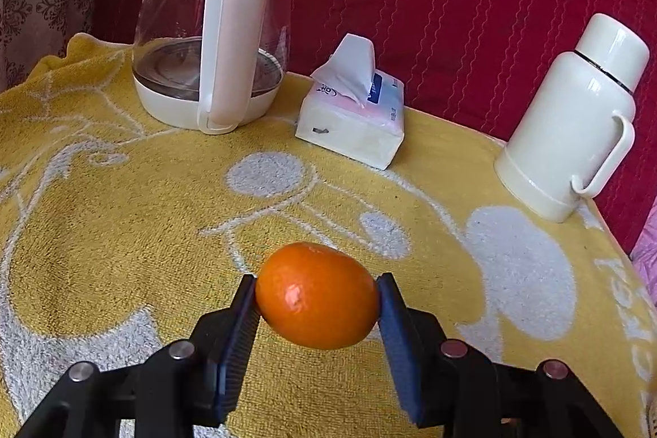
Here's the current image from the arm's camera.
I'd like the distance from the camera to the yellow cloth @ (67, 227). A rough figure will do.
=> The depth is 17 centimetres.
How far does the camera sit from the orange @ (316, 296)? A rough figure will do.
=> Roughly 10 centimetres.
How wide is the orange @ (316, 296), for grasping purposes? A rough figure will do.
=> Somewhere near 4 centimetres.
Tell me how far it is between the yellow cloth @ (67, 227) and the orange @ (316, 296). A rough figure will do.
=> I'd say 17 centimetres.
